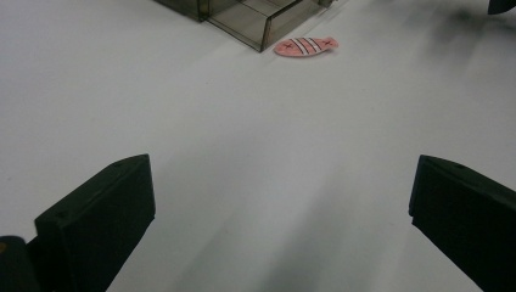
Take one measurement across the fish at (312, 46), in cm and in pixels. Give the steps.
Actual size ≈ 5.8 cm
Endpoints: (274, 48), (337, 46)
Size in the image = √((337 - 274)² + (48 - 46)²) = 63 px
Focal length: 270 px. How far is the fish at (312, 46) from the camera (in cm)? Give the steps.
Depth = focal length · actual size / size in the image = 270 · 5.8 / 63 = 24.9 cm
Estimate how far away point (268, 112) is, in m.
0.19
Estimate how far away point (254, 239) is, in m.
0.14
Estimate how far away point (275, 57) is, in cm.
22.7
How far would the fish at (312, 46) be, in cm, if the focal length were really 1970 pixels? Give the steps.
Depth = focal length · actual size / size in the image = 1970 · 5.8 / 63 = 181.4 cm
